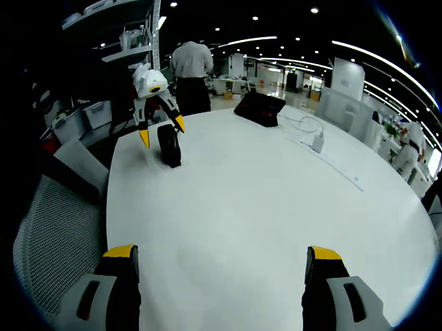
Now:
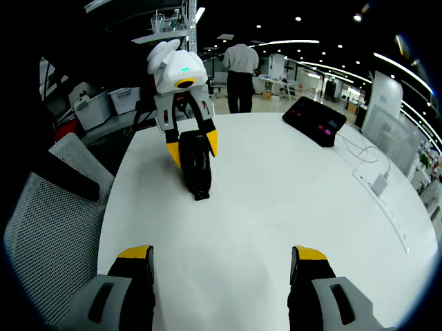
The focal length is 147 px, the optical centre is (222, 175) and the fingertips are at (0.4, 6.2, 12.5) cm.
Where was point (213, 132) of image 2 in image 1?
[179, 117]
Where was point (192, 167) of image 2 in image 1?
[166, 145]
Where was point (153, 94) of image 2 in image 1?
[133, 99]
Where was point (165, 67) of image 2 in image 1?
[143, 80]
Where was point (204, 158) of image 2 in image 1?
[174, 140]
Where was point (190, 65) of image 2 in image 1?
[157, 78]
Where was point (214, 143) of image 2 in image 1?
[181, 123]
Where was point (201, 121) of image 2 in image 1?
[169, 112]
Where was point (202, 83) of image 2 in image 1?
[165, 88]
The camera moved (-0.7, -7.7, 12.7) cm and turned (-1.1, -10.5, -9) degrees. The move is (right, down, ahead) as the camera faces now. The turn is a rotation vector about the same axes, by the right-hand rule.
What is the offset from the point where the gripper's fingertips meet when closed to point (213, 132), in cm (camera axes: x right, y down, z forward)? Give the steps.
Match in image 1: (179, 117)
Lens distortion: too large to triangulate
Depth ≈ 23.9 cm
Right of the camera = (x - centre x) × depth / focal length = (213 - 222) × 23.9 / 147 = -1.5 cm
Down from the camera = (y - centre y) × depth / focal length = (132 - 175) × 23.9 / 147 = -7.0 cm
From the fingertips = (right, down, depth) - fingertips = (-1.5, -7.0, 23.9) - (0.4, 6.2, 12.5) = (-1.9, -13.2, 11.4) cm
Between the fingers? no
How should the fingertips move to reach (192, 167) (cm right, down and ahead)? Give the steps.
Match in image 1: (166, 145)
Lens distortion: too large to triangulate
Depth ≈ 21.5 cm
Right of the camera = (x - centre x) × depth / focal length = (192 - 222) × 21.5 / 147 = -4.4 cm
Down from the camera = (y - centre y) × depth / focal length = (167 - 175) × 21.5 / 147 = -1.2 cm
From the fingertips = (right, down, depth) - fingertips = (-4.4, -1.2, 21.5) - (0.4, 6.2, 12.5) = (-4.8, -7.4, 9.0) cm
Between the fingers? no
